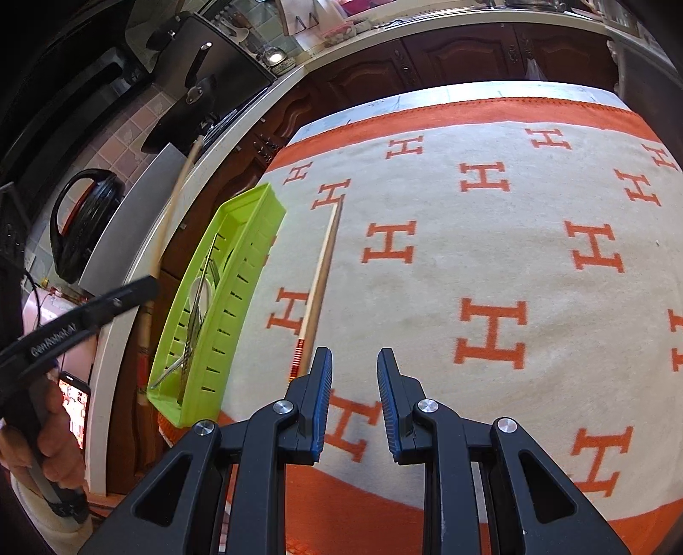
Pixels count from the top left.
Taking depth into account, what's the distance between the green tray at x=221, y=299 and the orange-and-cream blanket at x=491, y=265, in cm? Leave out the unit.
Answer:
24.6
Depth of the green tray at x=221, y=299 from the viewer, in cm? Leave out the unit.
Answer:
24.2
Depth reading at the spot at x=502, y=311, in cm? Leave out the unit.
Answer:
15.3
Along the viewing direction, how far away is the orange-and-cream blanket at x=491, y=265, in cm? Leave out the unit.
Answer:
17.0
